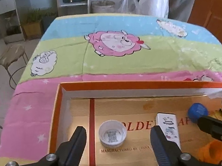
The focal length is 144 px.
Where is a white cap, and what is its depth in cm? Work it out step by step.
Position in the image: (112, 135)
Opposite edges: (98, 132), (126, 136)
Size in pixels = sqrt((126 - 98)**2 + (136 - 132)**2) = 28 px
Real size ~ 3.0 cm
Depth = focal length * real size / size in pixels = 144 * 3.0 / 28 = 15.4 cm
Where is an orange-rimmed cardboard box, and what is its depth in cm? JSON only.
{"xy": [144, 85], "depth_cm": 17.6}
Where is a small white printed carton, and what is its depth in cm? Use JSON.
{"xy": [168, 127], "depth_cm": 15.4}
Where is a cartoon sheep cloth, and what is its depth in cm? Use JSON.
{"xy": [120, 45], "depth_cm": 28.0}
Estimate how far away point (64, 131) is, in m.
0.152
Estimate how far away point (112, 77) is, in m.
0.219
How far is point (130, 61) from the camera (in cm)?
24.9
